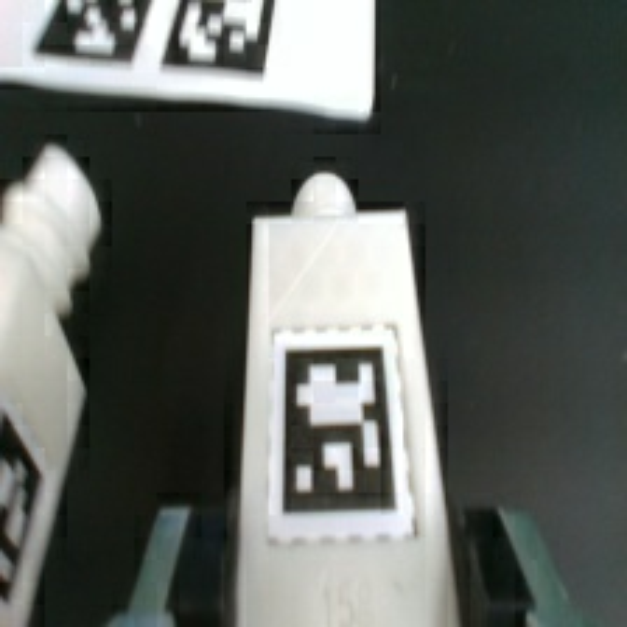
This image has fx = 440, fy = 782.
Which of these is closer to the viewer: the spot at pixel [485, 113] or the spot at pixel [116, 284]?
the spot at pixel [116, 284]
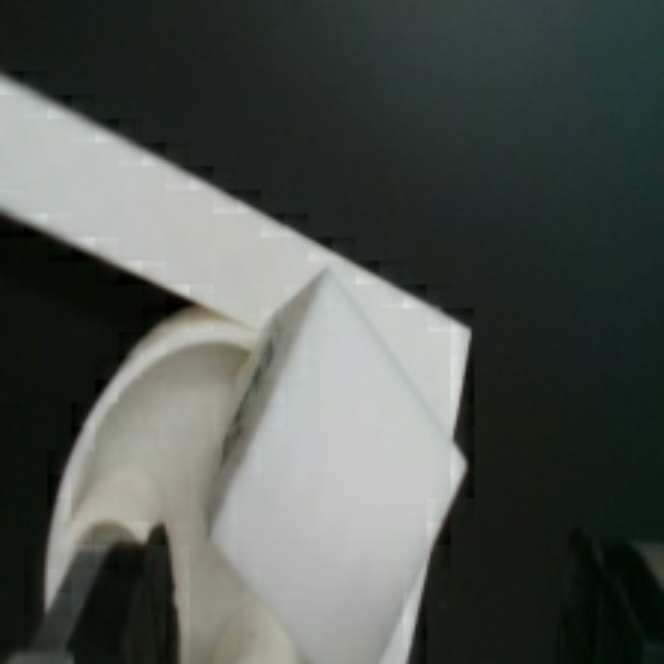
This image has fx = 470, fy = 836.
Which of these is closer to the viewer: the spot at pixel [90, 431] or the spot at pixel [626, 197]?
the spot at pixel [90, 431]
